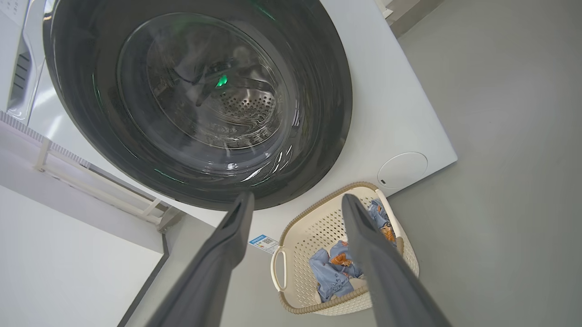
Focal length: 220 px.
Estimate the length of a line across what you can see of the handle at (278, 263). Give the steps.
Real size ≈ 9.7 cm
Endpoints: (278, 246), (278, 291)
Size in the image = 291 − 246 = 45 px
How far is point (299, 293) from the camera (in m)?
0.48
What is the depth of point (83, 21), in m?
0.29
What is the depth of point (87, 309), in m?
1.32
